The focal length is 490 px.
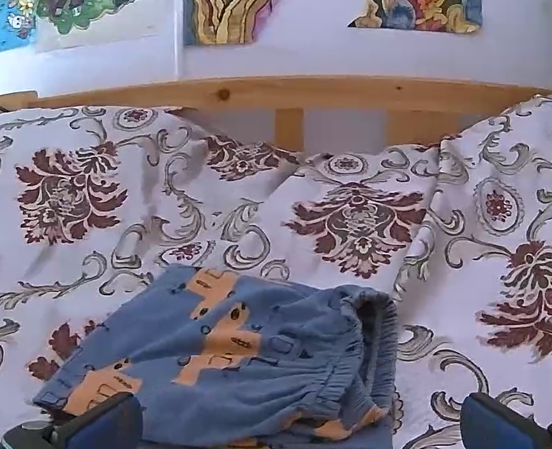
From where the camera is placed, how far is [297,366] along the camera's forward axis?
1.022 ft

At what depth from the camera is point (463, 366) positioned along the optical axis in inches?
13.25

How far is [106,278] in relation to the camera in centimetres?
50.5

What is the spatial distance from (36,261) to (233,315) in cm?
27.1

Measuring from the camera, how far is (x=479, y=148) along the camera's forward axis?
62.9 cm

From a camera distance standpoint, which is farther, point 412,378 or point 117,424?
point 412,378

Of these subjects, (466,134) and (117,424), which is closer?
(117,424)

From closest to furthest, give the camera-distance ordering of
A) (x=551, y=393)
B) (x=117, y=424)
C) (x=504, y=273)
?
(x=117, y=424), (x=551, y=393), (x=504, y=273)

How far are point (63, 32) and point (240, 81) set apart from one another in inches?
15.67

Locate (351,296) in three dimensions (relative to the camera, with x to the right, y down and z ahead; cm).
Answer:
(5.4, 5.1, 34.4)

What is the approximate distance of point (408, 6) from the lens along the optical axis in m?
0.80

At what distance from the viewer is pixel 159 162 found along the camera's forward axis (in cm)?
68.2

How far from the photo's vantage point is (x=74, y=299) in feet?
1.53

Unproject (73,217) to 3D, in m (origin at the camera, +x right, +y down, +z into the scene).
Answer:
(-0.249, -0.013, 0.571)

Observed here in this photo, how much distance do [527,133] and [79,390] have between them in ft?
2.00

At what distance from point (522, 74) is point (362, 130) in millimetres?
330

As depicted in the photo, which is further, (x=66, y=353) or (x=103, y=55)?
(x=103, y=55)

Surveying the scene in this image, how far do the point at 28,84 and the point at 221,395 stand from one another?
0.88 metres

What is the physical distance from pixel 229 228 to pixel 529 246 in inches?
13.89

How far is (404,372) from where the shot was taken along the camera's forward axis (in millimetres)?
344

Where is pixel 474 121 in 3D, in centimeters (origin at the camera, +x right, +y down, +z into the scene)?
(32.9, -17.8, 76.7)

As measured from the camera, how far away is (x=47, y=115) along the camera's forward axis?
0.70 m

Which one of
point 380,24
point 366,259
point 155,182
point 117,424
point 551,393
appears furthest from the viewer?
point 380,24
